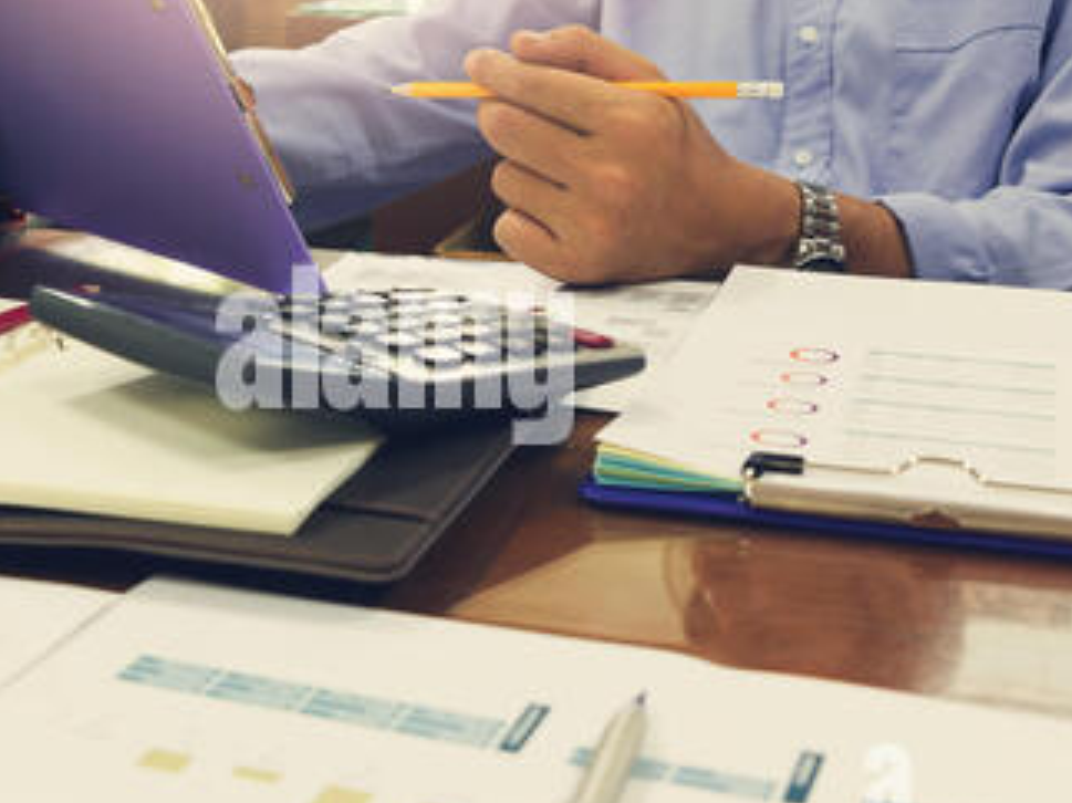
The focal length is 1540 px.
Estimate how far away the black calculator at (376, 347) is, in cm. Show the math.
Opposite edges: (94, 347), (643, 351)
Actual span ≈ 20.1 cm
Apparent span = sqrt((643 - 94)^2 + (351 - 347)^2) = 549 px
Depth = focal length * actual span / apparent span = 1540 * 20.1 / 549 = 56.4 cm
